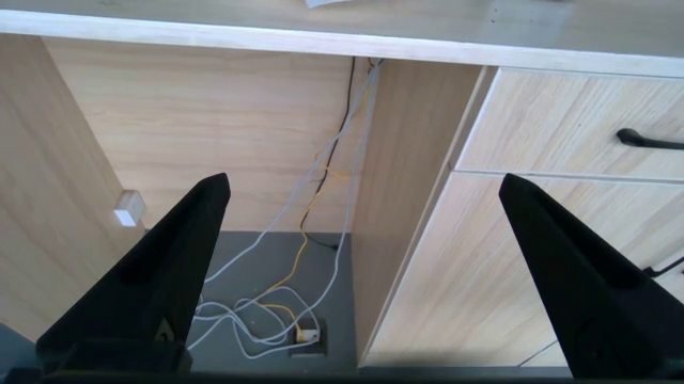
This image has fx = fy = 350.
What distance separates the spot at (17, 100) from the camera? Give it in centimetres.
70.7 centimetres
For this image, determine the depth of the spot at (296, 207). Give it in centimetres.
117.1 centimetres
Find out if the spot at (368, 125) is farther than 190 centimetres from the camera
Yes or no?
No
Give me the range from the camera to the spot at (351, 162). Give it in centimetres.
101.9 centimetres
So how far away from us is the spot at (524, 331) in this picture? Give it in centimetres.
76.7 centimetres
